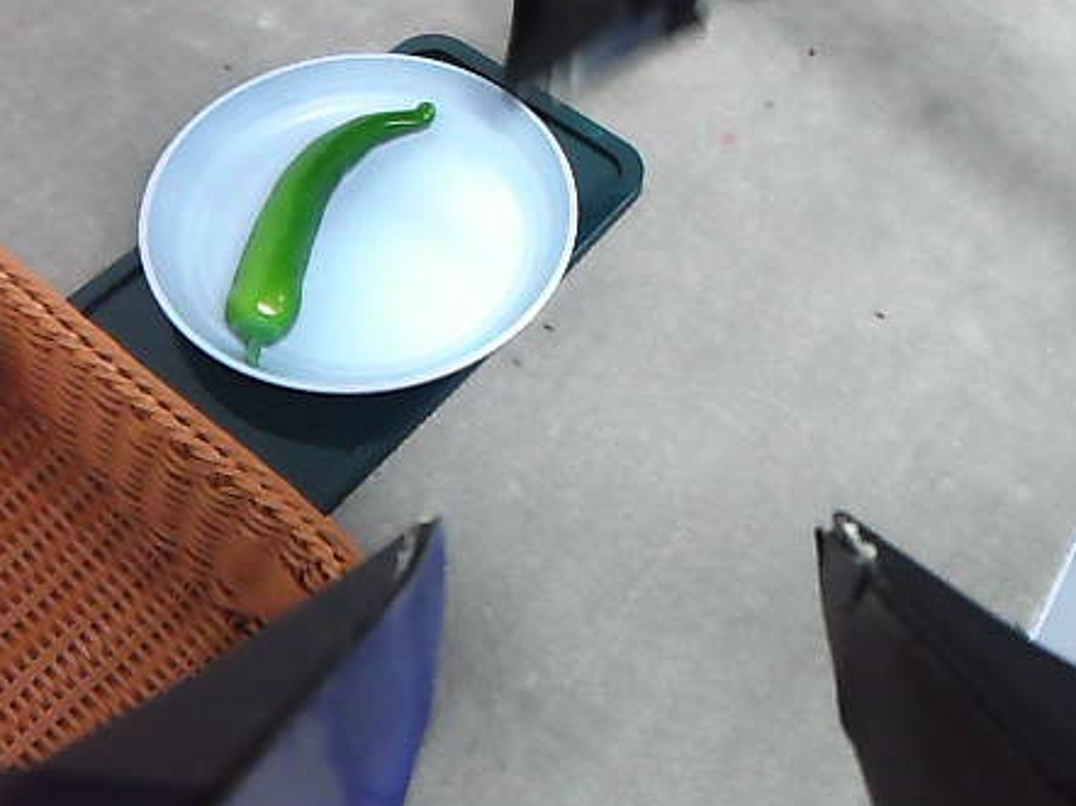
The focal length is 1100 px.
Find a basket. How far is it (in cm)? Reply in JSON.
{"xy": [108, 541], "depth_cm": 44.3}
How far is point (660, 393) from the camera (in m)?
0.52
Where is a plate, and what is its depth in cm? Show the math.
Pixel: (449, 232)
Edge pixels: (139, 224), (575, 224)
Size in the image = 575 - 139 = 436 px
Physical size ~ 20.0 cm
Depth = focal length * physical size / size in the image = 1100 * 20.0 / 436 = 50.5 cm
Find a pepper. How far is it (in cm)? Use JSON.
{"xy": [269, 278], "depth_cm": 49.9}
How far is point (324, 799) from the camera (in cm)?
9.6
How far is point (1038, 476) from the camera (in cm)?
51.2
